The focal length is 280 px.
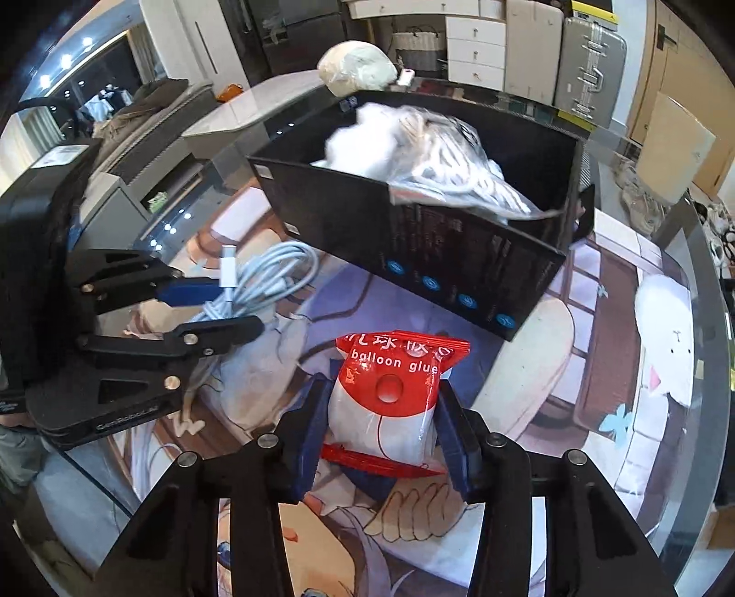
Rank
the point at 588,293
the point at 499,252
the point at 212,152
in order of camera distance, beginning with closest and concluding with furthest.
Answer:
the point at 499,252 → the point at 588,293 → the point at 212,152

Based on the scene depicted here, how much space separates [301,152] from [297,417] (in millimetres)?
167

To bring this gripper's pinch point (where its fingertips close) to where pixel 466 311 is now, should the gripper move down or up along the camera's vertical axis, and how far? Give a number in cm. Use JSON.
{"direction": "up", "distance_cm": 4.0}

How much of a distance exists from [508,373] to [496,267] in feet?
0.199

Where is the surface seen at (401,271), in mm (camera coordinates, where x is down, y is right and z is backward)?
(-25, 11, -148)

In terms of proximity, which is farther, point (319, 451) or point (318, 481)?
point (318, 481)

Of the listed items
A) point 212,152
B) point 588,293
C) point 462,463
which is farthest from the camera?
point 212,152

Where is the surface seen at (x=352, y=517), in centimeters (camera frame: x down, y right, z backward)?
(9.5, -1.4, -11.0)

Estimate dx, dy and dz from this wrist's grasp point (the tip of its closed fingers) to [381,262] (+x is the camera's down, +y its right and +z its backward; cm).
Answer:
(-6.7, -0.1, -2.4)

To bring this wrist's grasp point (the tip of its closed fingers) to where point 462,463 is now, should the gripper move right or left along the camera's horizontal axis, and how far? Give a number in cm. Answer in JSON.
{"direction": "right", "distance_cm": 2.2}

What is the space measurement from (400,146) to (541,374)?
5.94 inches

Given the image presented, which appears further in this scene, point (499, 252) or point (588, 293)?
point (588, 293)

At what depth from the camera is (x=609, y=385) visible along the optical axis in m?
0.119

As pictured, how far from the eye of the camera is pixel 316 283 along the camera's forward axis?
6.80 inches

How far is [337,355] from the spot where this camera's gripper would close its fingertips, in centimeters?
3.6

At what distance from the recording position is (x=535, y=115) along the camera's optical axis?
1.093 m

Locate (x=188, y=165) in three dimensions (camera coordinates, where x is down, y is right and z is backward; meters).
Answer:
(-0.914, -1.152, -1.201)

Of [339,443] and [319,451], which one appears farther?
[339,443]

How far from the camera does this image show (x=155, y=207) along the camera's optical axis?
110.2 centimetres

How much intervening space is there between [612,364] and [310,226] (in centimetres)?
20.3

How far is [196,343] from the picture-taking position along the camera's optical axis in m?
0.118

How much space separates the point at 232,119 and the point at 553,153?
981mm

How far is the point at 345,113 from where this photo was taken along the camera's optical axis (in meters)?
0.175

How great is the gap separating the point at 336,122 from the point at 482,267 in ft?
0.531

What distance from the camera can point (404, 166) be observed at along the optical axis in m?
0.104

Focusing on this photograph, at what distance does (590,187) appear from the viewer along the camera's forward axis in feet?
0.352

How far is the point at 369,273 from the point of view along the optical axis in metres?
0.171
